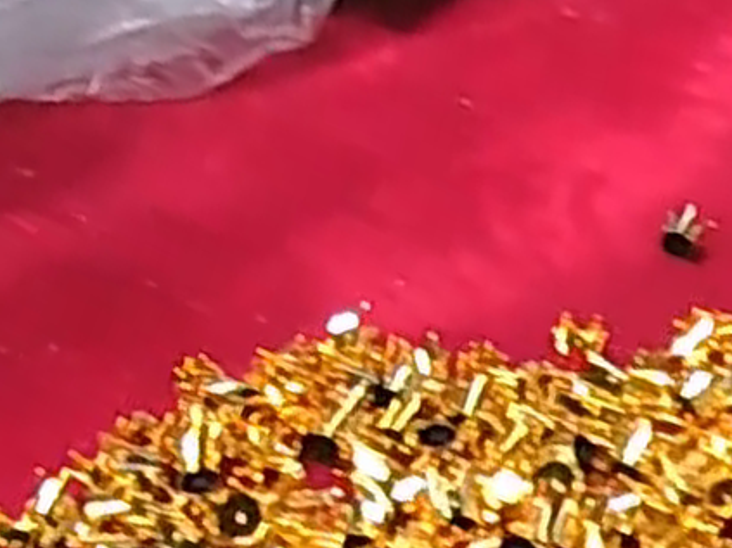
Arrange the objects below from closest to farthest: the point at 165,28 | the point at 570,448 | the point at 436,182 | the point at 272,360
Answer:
the point at 570,448
the point at 272,360
the point at 436,182
the point at 165,28

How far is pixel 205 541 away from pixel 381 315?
0.231 metres

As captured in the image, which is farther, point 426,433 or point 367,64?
point 367,64

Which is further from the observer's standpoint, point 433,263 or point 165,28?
point 165,28

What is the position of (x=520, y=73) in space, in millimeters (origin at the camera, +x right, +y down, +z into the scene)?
(127, -167, 1088)

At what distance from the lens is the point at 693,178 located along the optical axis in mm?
917

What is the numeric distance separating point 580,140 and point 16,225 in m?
0.415

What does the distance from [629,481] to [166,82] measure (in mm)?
604

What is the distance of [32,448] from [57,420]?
0.104ft

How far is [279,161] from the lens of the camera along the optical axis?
3.193ft

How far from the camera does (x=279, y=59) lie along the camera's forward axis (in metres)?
1.120

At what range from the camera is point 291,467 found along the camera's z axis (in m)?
0.643

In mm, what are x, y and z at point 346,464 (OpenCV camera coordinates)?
(-10, 93, 637)

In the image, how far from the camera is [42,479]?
62.7cm

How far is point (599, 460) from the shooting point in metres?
0.614

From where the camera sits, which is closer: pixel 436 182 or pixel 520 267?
pixel 520 267

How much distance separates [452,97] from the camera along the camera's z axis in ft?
3.456

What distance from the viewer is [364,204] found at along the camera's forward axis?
35.92 inches

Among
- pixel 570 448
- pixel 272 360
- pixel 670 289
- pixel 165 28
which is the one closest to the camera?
pixel 570 448

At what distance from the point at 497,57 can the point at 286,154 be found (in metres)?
0.239

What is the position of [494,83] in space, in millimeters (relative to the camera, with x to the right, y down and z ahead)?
(105, -156, 1076)

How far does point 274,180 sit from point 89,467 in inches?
14.00

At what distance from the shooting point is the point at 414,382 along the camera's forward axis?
2.276ft
